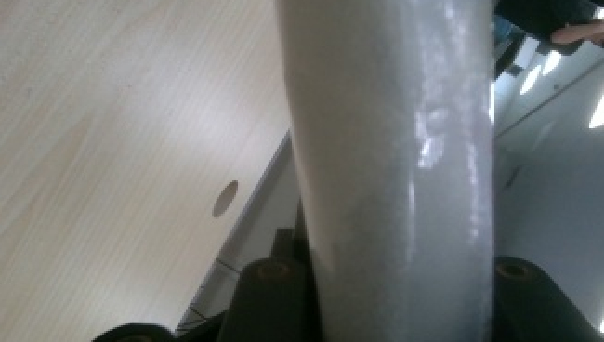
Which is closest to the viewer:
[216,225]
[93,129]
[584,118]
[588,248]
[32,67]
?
[32,67]

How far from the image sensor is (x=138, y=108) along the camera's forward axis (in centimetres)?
26.5

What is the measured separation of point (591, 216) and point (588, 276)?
0.364 meters

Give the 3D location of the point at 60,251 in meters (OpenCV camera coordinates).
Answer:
(-0.151, 0.051, 0.262)

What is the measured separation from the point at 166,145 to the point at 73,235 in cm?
8.9

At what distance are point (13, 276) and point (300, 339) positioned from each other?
9.46 inches

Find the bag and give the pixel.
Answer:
[394,171]

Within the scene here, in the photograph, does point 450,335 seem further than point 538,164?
No

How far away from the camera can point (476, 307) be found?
0.062m

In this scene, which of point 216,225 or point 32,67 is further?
point 216,225

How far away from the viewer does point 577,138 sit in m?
2.604

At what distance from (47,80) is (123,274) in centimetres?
21.1

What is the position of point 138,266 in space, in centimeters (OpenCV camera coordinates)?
(-14.7, 8.7, 37.5)

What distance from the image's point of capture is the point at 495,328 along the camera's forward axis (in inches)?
2.47

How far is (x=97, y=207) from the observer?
27.6 cm

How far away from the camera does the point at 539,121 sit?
117.21 inches

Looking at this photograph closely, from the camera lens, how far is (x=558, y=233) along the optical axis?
2.450 m

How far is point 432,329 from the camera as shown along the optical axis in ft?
0.200
